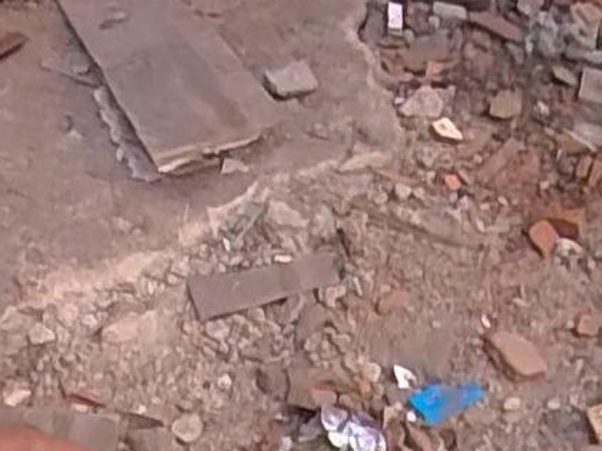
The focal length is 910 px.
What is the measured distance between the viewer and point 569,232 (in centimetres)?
73.9

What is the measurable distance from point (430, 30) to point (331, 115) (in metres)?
0.19

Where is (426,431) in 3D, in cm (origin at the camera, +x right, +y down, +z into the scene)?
(8.6, 14.2, 61.9)

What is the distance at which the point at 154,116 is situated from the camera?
76.3 cm

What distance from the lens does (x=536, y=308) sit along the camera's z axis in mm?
698

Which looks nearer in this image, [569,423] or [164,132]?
[569,423]

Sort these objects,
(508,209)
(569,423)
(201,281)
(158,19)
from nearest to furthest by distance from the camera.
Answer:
(569,423) → (201,281) → (508,209) → (158,19)

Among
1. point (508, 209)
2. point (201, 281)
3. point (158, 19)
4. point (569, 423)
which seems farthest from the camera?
point (158, 19)

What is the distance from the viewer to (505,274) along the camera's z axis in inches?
28.25

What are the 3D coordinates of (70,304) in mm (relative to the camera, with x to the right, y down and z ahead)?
(-171, 59, 666)

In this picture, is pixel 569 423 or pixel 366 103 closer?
pixel 569 423

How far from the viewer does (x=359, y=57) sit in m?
0.88

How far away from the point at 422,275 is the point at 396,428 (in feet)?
0.47

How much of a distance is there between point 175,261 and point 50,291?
97 millimetres

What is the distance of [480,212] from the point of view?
0.76 m

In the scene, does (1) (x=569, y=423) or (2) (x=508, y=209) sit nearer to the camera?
(1) (x=569, y=423)

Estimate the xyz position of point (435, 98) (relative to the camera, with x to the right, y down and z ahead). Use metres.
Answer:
(0.122, -0.116, 0.846)

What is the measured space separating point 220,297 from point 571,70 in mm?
419

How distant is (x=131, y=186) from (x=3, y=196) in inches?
4.16

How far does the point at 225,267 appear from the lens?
2.341 feet

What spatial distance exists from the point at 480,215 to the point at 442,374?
164 mm

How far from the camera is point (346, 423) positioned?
61.2cm

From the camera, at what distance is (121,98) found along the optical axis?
0.81 m
